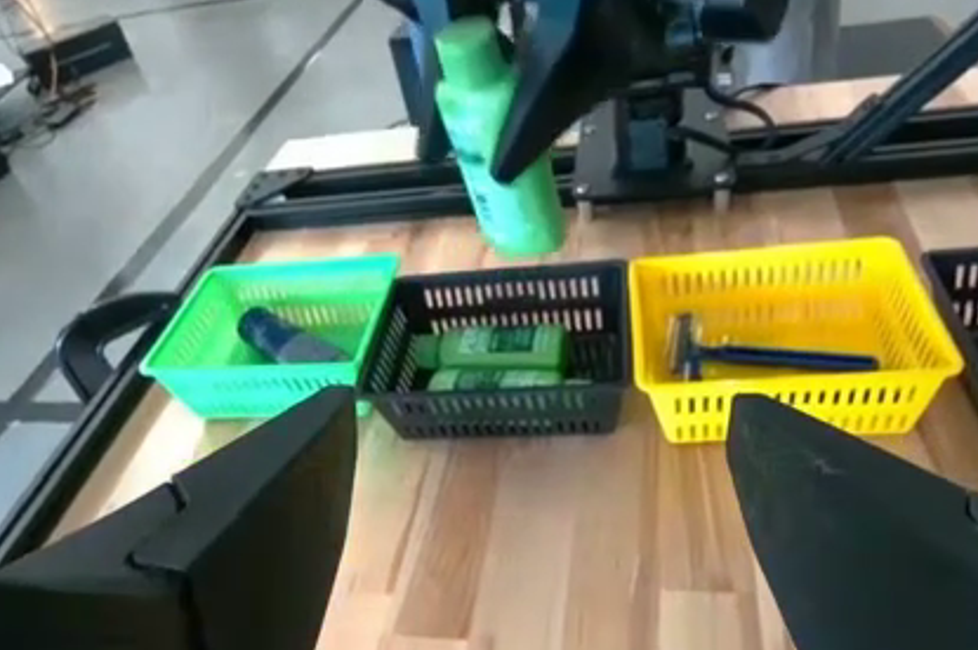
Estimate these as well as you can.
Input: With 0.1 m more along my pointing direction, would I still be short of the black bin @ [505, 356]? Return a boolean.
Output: True
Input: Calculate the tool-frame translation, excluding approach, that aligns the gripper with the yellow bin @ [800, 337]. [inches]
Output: The alignment correction needed for the yellow bin @ [800, 337] in the gripper's own frame is 7 in right and 5 in down.
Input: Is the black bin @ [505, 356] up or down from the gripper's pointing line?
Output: For pointing at the black bin @ [505, 356], the required vertical shift in the gripper's own frame is down.
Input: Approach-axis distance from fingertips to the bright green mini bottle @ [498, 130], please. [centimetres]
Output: The approach depth from the fingertips to the bright green mini bottle @ [498, 130] is about 19 cm.
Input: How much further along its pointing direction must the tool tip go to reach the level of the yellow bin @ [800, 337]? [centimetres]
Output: The along-axis distance from the fingertips to the yellow bin @ [800, 337] works out to 33 cm.
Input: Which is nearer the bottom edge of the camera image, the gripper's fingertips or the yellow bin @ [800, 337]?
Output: The gripper's fingertips are closer to the bottom edge than the yellow bin @ [800, 337].
